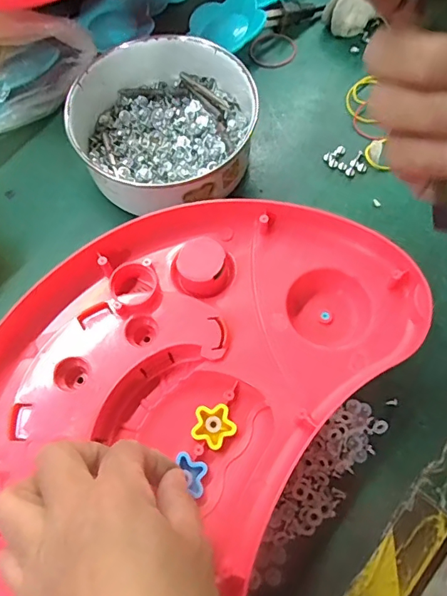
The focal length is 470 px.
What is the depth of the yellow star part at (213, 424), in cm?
29.1
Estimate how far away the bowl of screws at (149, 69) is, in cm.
37.0
